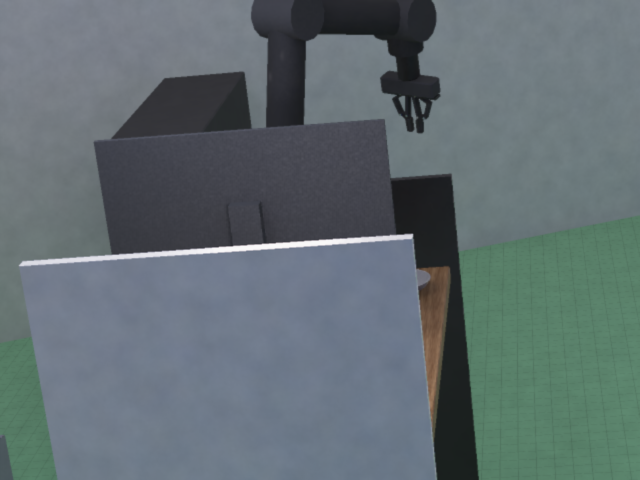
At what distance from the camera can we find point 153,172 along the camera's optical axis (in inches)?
111.65

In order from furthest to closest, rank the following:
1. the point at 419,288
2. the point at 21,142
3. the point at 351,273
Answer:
the point at 21,142 > the point at 419,288 > the point at 351,273

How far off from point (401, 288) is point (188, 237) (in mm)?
663

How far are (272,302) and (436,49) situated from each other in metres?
3.337

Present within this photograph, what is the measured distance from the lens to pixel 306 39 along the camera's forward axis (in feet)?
9.773

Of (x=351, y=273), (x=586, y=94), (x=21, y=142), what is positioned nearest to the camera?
(x=351, y=273)

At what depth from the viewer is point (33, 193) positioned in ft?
17.445

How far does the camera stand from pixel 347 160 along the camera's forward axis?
2781 millimetres

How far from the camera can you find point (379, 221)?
2.809 m

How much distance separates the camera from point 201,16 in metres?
5.305

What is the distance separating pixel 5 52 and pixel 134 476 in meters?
2.964

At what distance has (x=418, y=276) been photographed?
3144 mm

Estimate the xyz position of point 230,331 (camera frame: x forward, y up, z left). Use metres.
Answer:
(2.362, -0.134, 0.131)

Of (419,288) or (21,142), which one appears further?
(21,142)

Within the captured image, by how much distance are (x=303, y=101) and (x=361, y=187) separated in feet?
0.990

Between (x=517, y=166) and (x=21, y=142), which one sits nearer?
(x=21, y=142)

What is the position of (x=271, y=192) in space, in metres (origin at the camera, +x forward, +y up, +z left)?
(2.818, 0.083, 0.085)

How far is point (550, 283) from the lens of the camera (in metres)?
5.381

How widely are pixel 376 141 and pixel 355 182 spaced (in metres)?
0.083

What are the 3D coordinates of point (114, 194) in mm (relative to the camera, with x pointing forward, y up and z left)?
(2859, 81, 365)

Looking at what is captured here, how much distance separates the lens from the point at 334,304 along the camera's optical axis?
233.0cm

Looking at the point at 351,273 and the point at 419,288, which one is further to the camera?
the point at 419,288

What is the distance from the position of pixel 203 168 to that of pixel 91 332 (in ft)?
1.719
